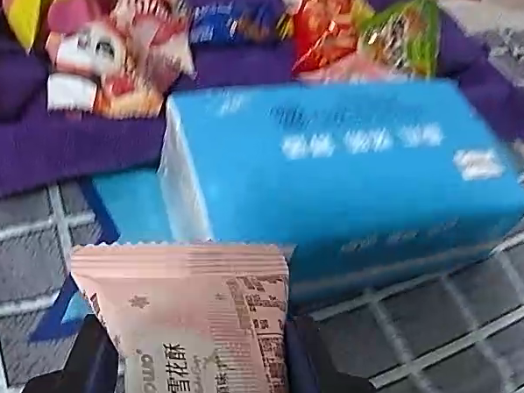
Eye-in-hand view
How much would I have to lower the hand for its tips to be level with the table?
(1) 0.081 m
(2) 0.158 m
1
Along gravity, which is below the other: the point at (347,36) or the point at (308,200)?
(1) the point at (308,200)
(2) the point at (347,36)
2
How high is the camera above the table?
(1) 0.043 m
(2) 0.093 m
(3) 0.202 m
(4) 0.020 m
3
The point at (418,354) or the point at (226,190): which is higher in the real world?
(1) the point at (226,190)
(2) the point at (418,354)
1
